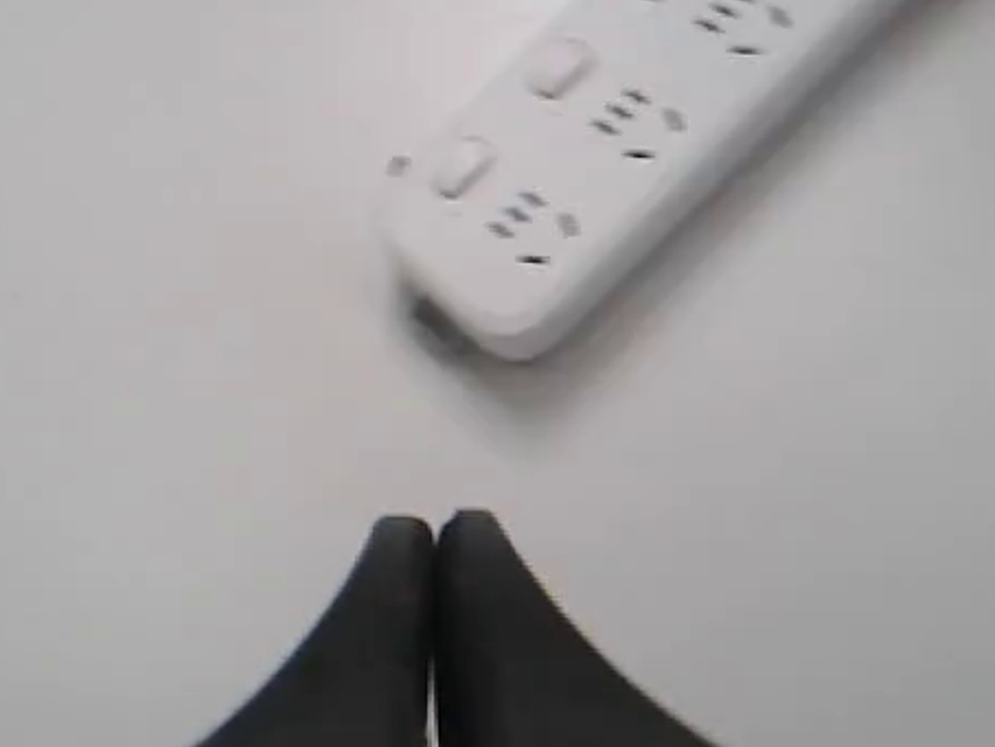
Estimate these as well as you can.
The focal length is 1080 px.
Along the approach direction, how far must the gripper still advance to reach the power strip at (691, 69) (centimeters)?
21.2 centimeters.

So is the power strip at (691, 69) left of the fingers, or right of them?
Right.

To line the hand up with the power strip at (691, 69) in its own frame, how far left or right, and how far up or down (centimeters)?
Right by 7.4 centimeters, up by 3.8 centimeters.

